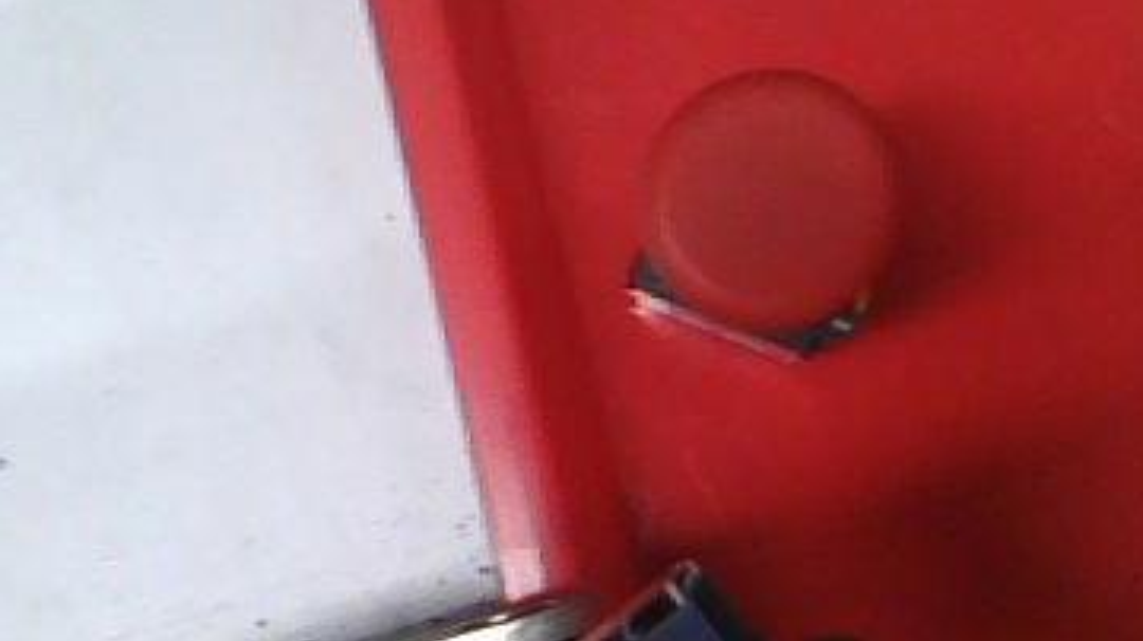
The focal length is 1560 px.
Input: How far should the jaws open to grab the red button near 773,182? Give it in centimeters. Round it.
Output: It's about 3 cm across.
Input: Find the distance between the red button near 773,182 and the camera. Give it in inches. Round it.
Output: Roughly 9 in.
